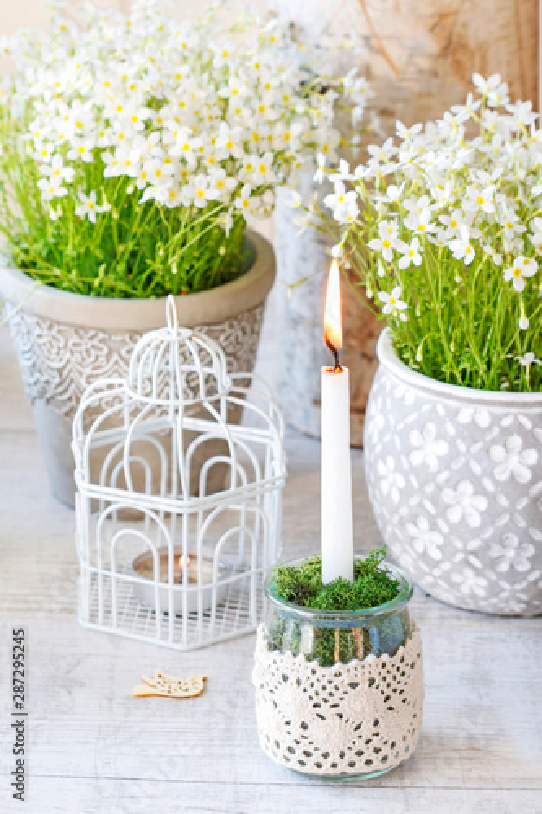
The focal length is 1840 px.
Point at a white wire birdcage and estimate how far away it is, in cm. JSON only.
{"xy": [178, 494], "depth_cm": 92.3}
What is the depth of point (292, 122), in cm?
90.9
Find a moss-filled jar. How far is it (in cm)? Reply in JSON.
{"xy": [339, 686], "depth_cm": 69.8}
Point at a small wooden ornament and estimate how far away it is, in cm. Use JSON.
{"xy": [170, 686], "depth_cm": 78.0}
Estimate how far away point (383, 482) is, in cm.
82.1
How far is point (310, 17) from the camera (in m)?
0.97
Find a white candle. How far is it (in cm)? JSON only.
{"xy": [334, 450], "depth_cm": 69.5}
